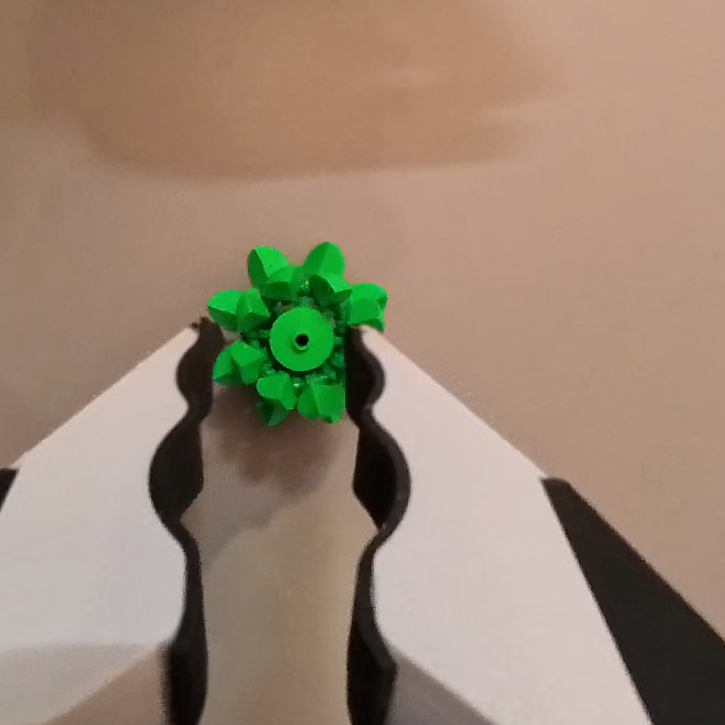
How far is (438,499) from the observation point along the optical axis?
0.296 ft

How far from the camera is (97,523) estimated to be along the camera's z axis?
0.266 feet

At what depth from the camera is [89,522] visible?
81 mm

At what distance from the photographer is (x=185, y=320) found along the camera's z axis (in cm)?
20.4

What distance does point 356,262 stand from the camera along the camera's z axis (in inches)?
8.12

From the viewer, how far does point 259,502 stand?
0.714 feet
